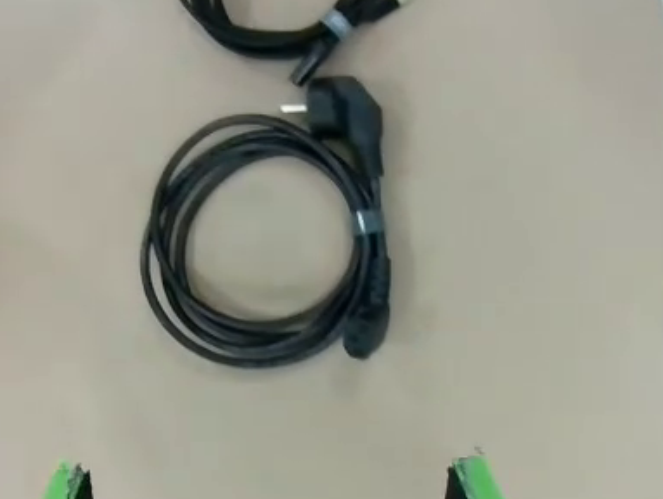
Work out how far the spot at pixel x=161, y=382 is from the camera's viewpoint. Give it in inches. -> approx. 15.8 in
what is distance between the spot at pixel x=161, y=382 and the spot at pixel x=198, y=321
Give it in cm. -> approx. 5.3 cm
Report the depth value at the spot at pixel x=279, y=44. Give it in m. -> approx. 0.376 m
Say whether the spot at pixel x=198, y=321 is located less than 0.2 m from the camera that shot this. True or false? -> false
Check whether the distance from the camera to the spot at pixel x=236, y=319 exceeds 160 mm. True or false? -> true
